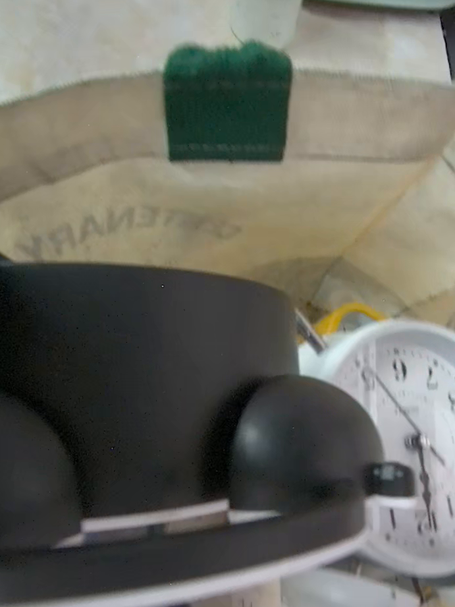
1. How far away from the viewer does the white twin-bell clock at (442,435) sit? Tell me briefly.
Roughly 17.6 cm from the viewpoint.
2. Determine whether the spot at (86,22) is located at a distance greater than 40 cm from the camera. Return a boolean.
true
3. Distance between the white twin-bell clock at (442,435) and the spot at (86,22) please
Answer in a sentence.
They're about 48.9 cm apart.
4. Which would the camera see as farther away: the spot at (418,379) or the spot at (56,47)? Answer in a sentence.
That would be the spot at (56,47).
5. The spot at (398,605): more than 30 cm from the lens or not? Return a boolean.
false
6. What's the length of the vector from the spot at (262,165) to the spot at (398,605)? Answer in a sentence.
It comes to 18.4 cm.
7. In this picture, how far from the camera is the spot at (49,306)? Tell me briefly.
Depth: 7.4 cm.
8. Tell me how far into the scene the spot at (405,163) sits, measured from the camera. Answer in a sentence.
I'd estimate 20.9 cm.
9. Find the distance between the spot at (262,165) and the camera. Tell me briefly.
About 20.3 cm.
